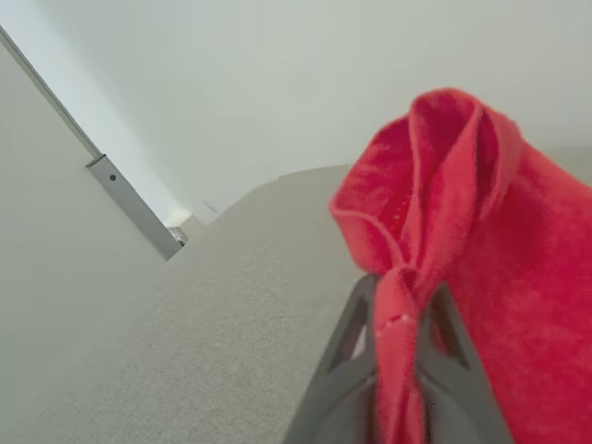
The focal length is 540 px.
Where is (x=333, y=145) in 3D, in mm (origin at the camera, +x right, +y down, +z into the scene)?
(54, -106, 777)

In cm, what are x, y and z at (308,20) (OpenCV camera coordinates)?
(1.8, -23.9, 67.8)

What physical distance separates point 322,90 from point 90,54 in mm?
510

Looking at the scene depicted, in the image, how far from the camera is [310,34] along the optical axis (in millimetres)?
688

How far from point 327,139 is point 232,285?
347mm

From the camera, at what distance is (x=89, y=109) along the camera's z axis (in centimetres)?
118.6

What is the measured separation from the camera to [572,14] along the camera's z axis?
1.522ft

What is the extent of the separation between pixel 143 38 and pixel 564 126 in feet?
2.153

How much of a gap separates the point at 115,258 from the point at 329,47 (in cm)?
74.2

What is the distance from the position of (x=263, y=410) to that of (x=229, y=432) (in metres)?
0.023

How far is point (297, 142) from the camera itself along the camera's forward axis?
2.711ft

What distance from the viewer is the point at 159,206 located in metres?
1.254

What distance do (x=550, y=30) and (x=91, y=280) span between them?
3.265ft

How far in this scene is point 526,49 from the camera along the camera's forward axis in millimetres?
512

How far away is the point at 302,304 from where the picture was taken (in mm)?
396

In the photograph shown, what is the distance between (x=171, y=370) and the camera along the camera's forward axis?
0.421 m

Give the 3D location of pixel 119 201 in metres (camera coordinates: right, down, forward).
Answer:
(-0.362, -0.038, 1.257)

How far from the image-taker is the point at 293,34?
0.707m
